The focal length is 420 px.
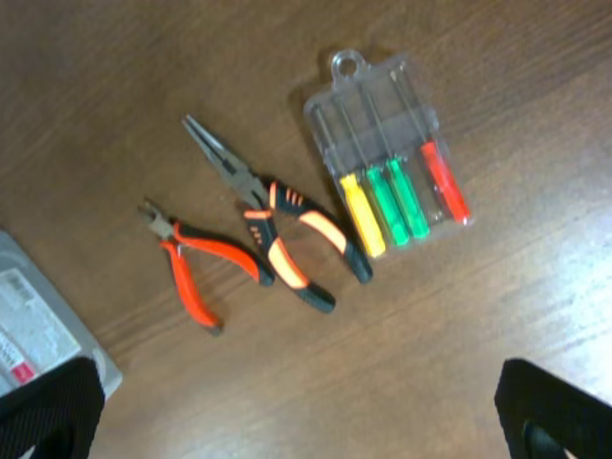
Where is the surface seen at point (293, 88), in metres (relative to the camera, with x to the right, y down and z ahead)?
(-0.008, -0.095, 0.277)

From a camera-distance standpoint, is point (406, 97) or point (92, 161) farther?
point (92, 161)

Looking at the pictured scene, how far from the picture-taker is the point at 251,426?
335mm

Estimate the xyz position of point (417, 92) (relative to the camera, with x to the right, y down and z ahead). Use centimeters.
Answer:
(7.0, -8.6, 25.9)

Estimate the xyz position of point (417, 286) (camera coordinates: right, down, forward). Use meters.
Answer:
(0.078, 0.039, 0.290)

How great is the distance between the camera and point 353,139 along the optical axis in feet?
0.861

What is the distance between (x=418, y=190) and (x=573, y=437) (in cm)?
21.3

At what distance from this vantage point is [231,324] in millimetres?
319

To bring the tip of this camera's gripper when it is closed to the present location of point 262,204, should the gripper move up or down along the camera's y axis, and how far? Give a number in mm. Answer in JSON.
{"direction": "up", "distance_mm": 52}

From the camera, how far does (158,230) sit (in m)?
0.304

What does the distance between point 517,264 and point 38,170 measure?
36.2cm

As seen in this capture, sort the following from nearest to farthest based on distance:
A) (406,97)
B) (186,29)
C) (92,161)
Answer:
(406,97) → (186,29) → (92,161)

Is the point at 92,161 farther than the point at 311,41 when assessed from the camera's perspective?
Yes

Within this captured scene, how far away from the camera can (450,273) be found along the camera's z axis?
11.19 inches

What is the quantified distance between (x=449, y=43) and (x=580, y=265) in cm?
16.5

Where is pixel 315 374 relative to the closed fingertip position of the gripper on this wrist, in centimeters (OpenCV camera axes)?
(0.9, 7.6, 22.1)

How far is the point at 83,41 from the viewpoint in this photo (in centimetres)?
29.5

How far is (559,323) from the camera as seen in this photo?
0.279m

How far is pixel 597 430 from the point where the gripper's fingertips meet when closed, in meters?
0.056

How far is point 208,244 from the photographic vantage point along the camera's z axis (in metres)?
0.297

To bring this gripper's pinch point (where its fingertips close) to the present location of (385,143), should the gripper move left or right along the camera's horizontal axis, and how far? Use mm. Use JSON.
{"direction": "right", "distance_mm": 52}

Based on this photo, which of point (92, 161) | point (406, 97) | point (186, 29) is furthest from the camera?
point (92, 161)

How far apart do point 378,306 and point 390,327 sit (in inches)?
0.70

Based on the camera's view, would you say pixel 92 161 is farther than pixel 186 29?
Yes

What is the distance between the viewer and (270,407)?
0.328 meters

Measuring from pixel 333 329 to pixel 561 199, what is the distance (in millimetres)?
175

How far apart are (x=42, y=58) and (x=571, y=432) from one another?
1.224ft
